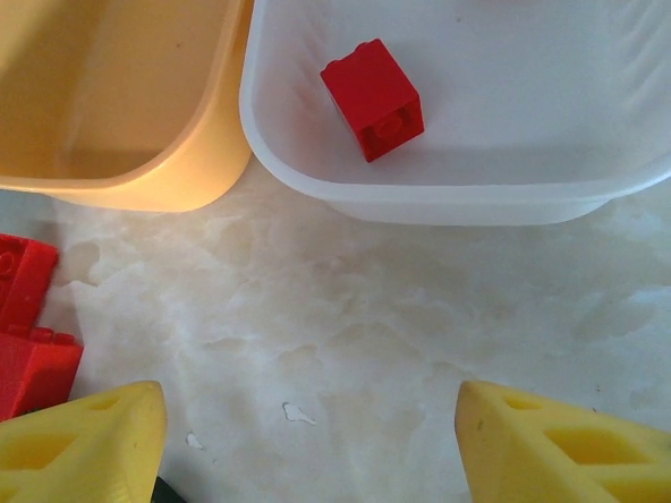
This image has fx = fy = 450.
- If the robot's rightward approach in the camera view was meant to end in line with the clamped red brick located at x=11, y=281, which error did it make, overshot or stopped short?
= overshot
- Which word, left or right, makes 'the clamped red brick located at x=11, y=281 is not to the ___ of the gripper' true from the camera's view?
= right
